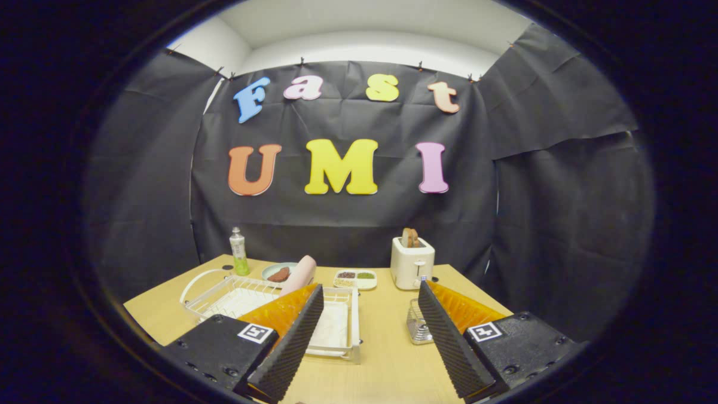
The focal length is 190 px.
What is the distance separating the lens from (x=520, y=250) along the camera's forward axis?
672 mm

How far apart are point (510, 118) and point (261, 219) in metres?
1.455

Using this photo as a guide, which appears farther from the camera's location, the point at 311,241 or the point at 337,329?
the point at 311,241

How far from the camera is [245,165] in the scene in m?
0.870

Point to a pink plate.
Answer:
(299, 274)

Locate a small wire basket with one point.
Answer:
[417,326]

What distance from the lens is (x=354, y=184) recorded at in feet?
3.006

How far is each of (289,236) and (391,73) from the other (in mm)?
1237

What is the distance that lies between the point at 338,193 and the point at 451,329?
0.867 meters

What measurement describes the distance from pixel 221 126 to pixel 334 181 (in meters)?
0.829

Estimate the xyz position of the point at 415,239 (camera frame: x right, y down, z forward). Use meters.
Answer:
(0.198, 0.152, 0.643)

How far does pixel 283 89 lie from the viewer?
2.920 feet

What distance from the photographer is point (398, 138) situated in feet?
3.061

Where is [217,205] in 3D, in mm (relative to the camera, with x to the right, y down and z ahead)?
(-769, 13, 835)

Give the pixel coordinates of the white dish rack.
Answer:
(247, 297)

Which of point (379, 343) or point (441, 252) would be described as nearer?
point (379, 343)

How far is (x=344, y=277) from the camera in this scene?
26.19 inches

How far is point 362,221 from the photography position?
0.913 m

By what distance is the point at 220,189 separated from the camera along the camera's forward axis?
0.841 meters

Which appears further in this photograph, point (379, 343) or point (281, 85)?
point (281, 85)
